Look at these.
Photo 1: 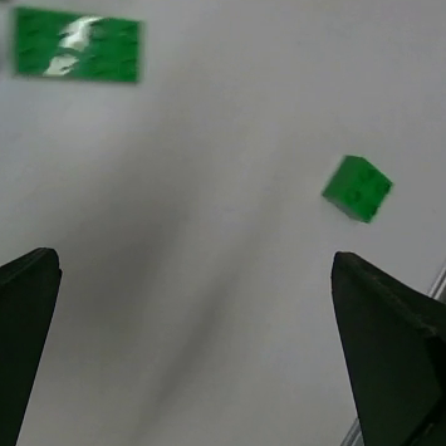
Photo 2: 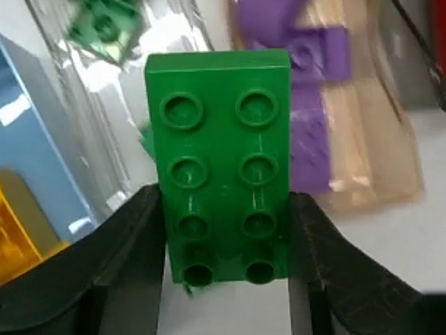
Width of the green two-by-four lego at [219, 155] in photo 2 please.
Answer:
3.1 centimeters
